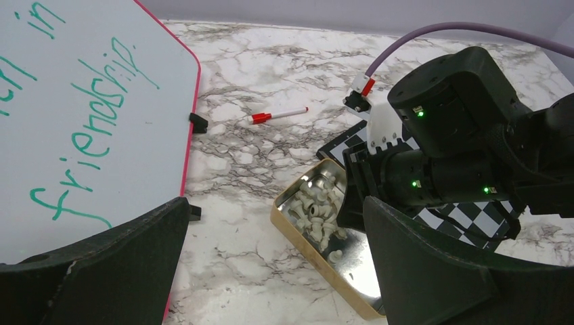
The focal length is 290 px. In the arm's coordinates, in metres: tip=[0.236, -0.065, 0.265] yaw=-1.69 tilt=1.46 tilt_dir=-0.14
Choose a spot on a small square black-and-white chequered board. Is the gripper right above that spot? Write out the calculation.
Small square black-and-white chequered board: at (479, 217)
Spot straight below the gripper: (252, 295)
Error right in the image ≈ 0.341 m
Error up in the image ≈ 0.114 m
Image right, in the arm's axes = (cos(yaw), sin(yaw)) = (cos(-1.69), sin(-1.69)) = (-0.119, -0.993)
Image up, in the arm's axes = (-sin(yaw), cos(yaw)) = (0.993, -0.119)
Move = error right × image right + error up × image up = 0.341 × (-0.119, -0.993) + 0.114 × (0.993, -0.119) = (0.073, -0.352) m
Target = tip + move = (0.236, -0.065) + (0.073, -0.352) = (0.309, -0.417) m
Distance to move = √(0.073² + (-0.352)²) = 0.359 m
Lined up (within 0.02 m)? 0.359 ≥ 0.02, so no
